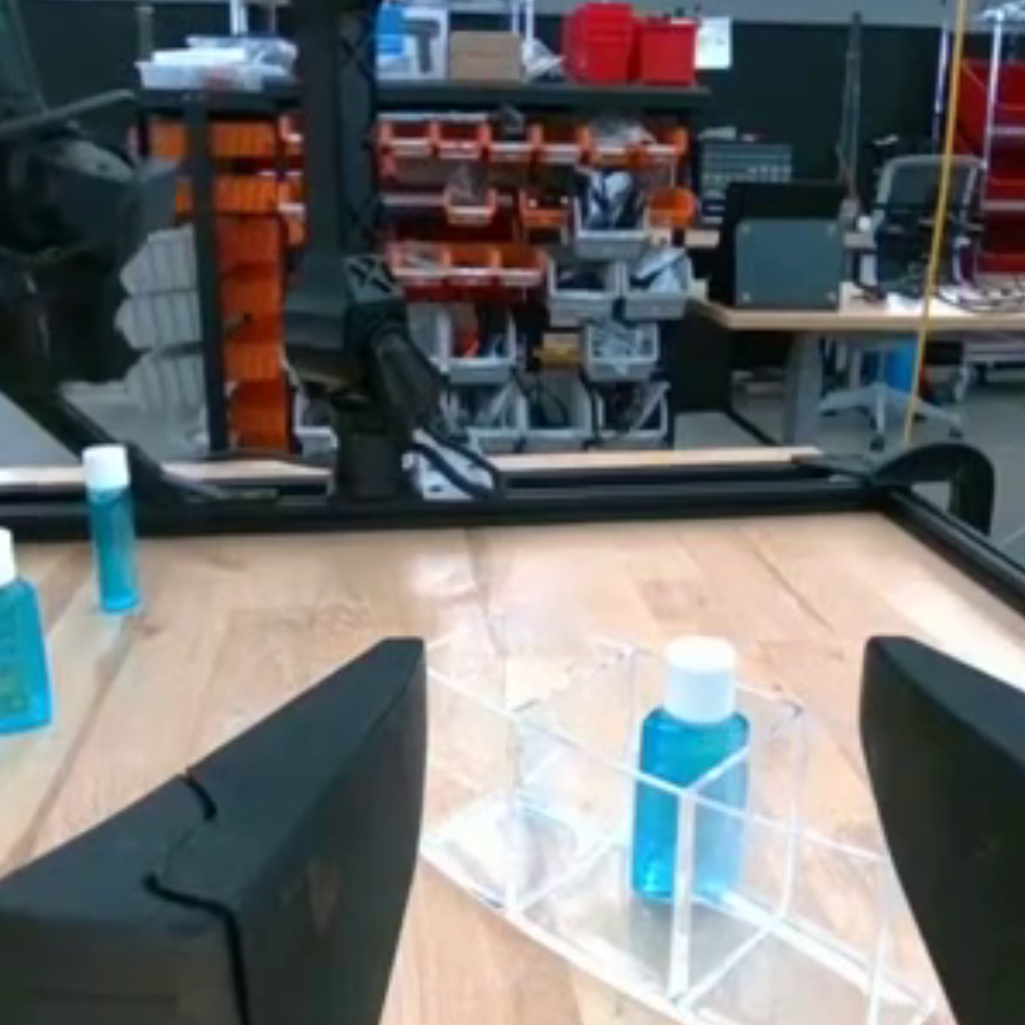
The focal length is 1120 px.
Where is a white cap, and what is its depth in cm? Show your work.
Location: (696, 658)
Edges: (699, 638), (699, 724)
Span in the image = 724 - 638 = 86 px
True span ~ 2.7 cm
Depth = focal length * true span / span in the image = 1120 * 2.7 / 86 = 35.2 cm
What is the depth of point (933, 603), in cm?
64.3
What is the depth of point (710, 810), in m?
0.344
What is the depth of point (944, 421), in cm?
428.5
